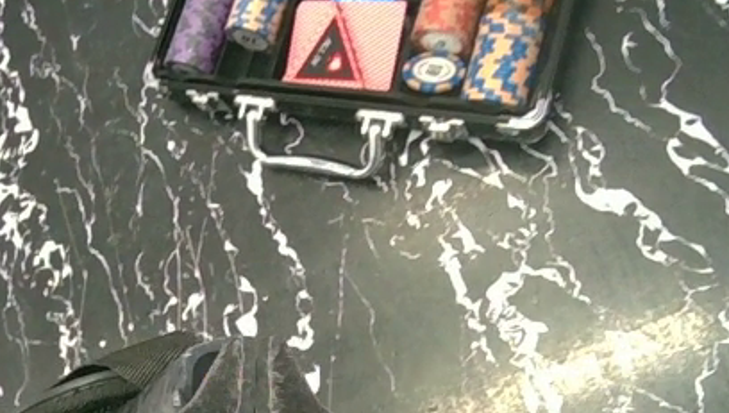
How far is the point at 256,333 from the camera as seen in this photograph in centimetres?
52.3

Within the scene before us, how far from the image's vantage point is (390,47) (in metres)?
0.534

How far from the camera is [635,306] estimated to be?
457 mm

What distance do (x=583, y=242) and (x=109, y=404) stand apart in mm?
352

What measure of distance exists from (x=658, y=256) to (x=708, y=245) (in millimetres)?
26

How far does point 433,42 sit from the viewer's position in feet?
1.693

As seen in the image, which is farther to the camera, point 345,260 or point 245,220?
point 245,220

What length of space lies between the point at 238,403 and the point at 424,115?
406 mm

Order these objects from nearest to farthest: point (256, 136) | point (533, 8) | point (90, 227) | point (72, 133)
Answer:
point (533, 8)
point (256, 136)
point (90, 227)
point (72, 133)

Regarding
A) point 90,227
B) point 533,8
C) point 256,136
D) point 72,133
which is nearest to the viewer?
point 533,8

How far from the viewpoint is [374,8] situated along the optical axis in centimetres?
54.5

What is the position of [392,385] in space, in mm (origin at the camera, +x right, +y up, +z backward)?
(16, -112, -483)

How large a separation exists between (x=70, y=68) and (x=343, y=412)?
395mm

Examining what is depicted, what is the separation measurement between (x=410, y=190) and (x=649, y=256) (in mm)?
151

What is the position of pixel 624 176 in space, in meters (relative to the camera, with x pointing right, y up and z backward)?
(0.152, 0.017, -0.484)

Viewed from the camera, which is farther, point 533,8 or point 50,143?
point 50,143

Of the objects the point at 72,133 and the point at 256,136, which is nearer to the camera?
the point at 256,136

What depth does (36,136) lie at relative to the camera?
64.9cm

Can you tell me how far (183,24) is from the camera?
575 millimetres

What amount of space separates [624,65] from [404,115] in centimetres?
13.8

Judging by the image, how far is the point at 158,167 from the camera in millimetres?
597

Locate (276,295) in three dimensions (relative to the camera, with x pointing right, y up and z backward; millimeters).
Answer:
(-62, -62, -528)

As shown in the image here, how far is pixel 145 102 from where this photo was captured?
24.49 inches
